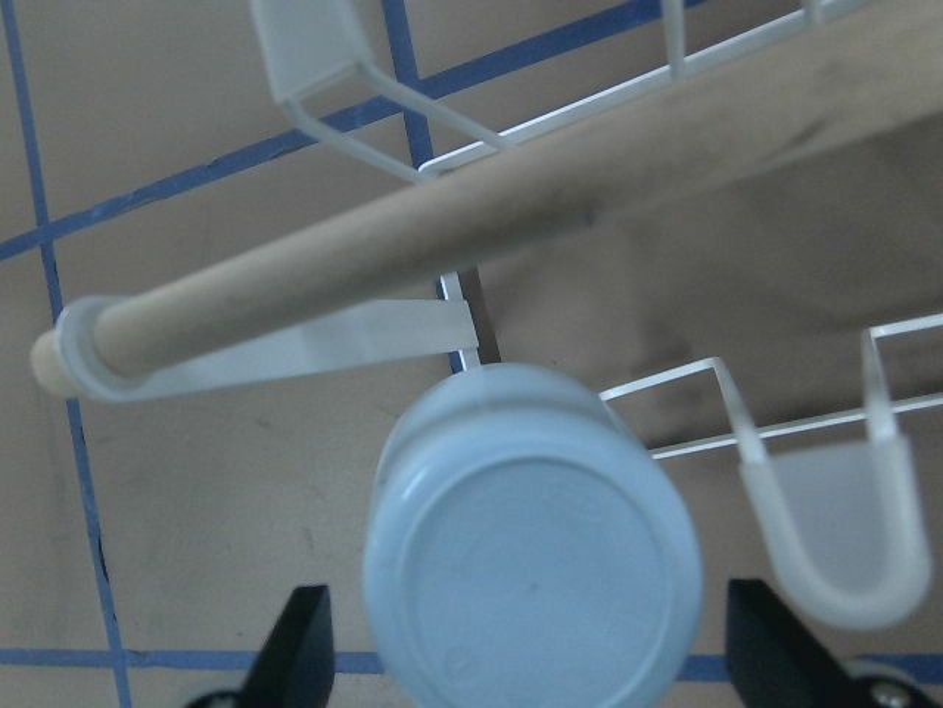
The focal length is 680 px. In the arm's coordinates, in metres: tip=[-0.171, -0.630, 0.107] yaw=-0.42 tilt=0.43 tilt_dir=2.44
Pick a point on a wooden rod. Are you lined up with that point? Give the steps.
Wooden rod: pixel (859, 77)
Spot straight below the gripper: (526, 606)
Offset right in the picture ≈ 0.066 m
Offset up in the picture ≈ 0.086 m
Picture right, in the arm's axes = (cos(yaw), sin(yaw)) = (cos(-0.42), sin(-0.42)) = (0.913, -0.408)
Picture up, in the arm's axes = (-sin(yaw), cos(yaw)) = (0.408, 0.913)
Move = offset right · picture right + offset up · picture up = 0.066 · (0.913, -0.408) + 0.086 · (0.408, 0.913) = (0.095, 0.052) m
Goal = tip + move = (-0.171, -0.630) + (0.095, 0.052) = (-0.076, -0.578) m
Distance to move = √(0.095² + 0.052²) = 0.108 m
Lined up (within 0.02 m)? 0.108 ≥ 0.02, so no
